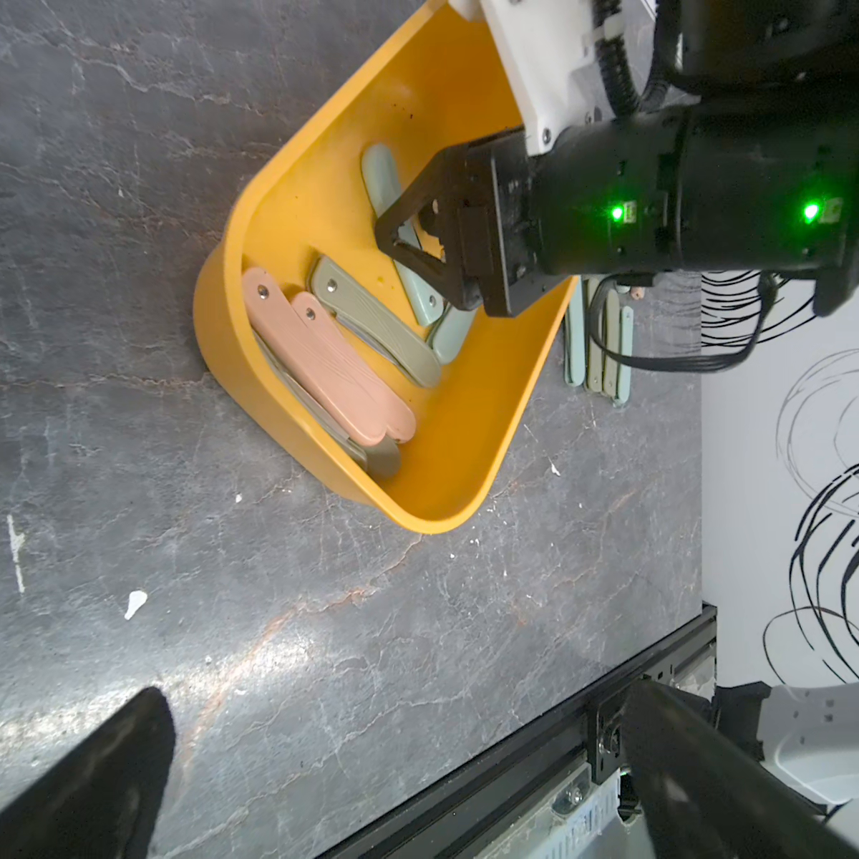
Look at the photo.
Relative to my fingertips, how far to the side is the olive-green knife at pixel (376, 321)? Round it. Say it as you would aloud.
Answer: left: one centimetre
How far forward until the jaws are level with the olive-green knife at pixel (376, 321)? Round it. Say it as you would aloud.
Answer: twenty centimetres
image from the wrist: is it up or down to get on the olive-green knife at pixel (376, 321)
Answer: up
